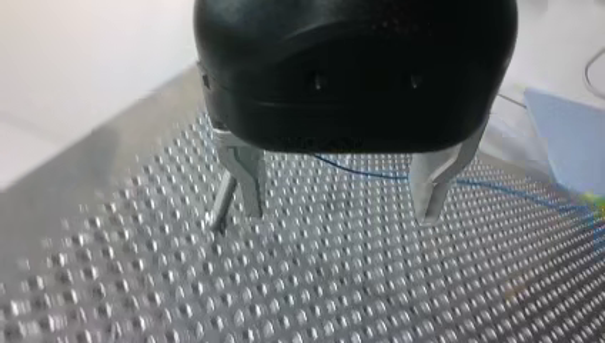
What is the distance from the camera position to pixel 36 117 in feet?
4.60

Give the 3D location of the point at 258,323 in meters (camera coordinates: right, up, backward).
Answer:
(-0.031, -0.088, -0.276)

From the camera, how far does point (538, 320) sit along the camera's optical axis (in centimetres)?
40.0

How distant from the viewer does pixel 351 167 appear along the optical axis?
0.52 m

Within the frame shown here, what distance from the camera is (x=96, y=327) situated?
233mm

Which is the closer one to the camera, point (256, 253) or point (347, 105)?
point (347, 105)

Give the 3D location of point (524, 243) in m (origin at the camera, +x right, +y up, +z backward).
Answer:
(0.262, -0.071, -0.526)

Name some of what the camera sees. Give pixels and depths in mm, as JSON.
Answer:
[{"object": "upright post", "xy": [221, 205], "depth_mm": 327}]

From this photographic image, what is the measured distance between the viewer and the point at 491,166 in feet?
2.39

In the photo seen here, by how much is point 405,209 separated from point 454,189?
0.14 m

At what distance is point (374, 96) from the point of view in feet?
0.28

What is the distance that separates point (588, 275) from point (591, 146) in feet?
2.10

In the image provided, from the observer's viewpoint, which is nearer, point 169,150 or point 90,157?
point 90,157

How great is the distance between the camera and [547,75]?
4.021 ft

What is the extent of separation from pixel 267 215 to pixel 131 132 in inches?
5.92

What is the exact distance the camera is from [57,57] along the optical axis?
1.30 m

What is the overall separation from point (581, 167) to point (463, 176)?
448 millimetres

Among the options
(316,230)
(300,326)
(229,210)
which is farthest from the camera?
(316,230)
